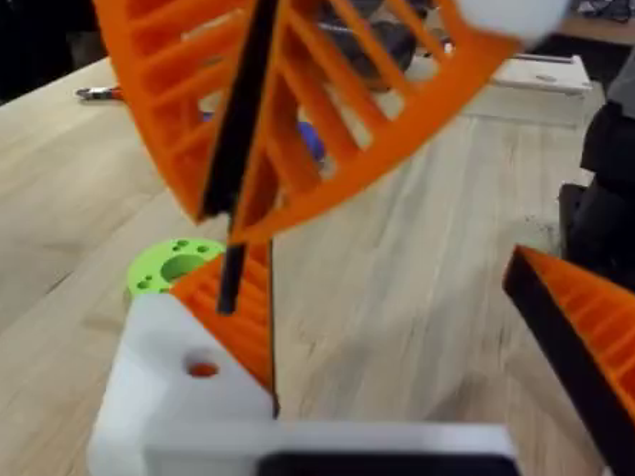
Query: the depth at pixel x=300, y=148?
Result: 115 mm
Query: the depth at pixel x=612, y=275?
Result: 451 mm
Query: the depth at pixel x=139, y=277?
Result: 390 mm
Query: the depth at pixel x=313, y=405?
Result: 336 mm
Query: the depth at pixel x=565, y=128?
Result: 725 mm
Query: the depth at pixel x=5, y=300?
Result: 385 mm
Query: What's the distance to pixel x=36, y=220 from the camera position?
Result: 471 mm
